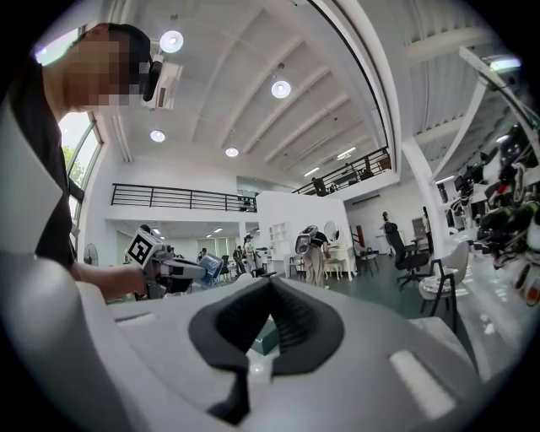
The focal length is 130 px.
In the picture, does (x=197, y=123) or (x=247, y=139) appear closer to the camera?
(x=197, y=123)

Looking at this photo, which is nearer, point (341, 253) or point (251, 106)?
point (341, 253)

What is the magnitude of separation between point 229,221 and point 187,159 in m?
3.72

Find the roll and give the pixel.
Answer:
[209,267]

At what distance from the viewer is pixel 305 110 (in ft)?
15.85

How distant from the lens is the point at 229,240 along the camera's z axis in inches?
339.15

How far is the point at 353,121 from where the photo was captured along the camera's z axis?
5.08m

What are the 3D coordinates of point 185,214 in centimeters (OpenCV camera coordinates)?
(-348.3, -3.1, 469.7)

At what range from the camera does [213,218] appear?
534.3 cm

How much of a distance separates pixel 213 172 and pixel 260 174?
2.87 metres

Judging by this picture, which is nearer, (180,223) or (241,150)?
(180,223)

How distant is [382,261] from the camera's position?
334.1 cm

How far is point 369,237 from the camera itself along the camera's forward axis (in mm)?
4599

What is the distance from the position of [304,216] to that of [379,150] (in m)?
4.01

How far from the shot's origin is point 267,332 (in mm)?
427

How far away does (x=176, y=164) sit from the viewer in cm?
493.7

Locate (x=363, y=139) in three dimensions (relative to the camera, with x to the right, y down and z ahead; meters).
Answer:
(5.661, -4.600, 6.016)

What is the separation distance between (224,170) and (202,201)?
2.08 metres
